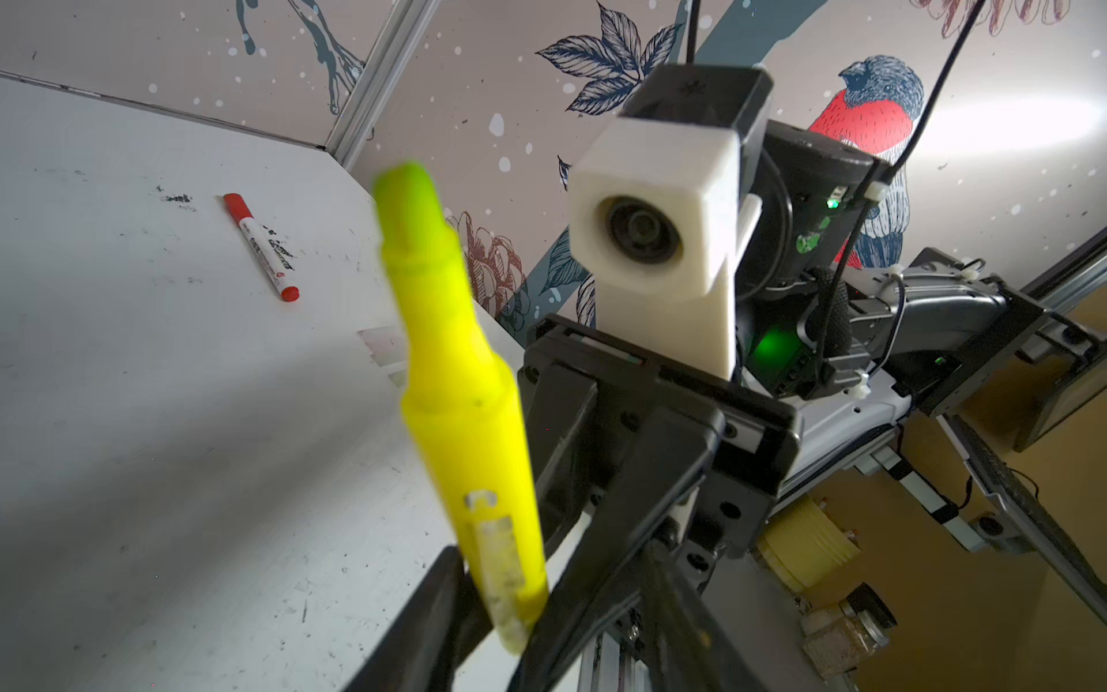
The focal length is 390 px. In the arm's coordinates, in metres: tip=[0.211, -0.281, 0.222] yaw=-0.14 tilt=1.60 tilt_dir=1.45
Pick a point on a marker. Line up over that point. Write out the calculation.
Marker: at (267, 248)
Spot straight below the gripper: (542, 567)
Error right in the picture ~ -0.222 m
Error up in the picture ~ 0.341 m
Picture right, in the arm's axes = (cos(yaw), sin(yaw)) = (cos(-0.14), sin(-0.14)) = (0.990, -0.140)
Picture up, in the arm's axes = (-sin(yaw), cos(yaw)) = (0.140, 0.990)
Move = error right * picture right + error up * picture up = -0.222 * (0.990, -0.140) + 0.341 * (0.140, 0.990) = (-0.172, 0.369) m
Goal = tip + move = (0.211, -0.281) + (-0.172, 0.369) = (0.039, 0.088) m
Length of the move = sqrt((-0.172)**2 + 0.369**2) = 0.407 m
Lined up already (within 0.02 m)? 0.407 >= 0.02, so no
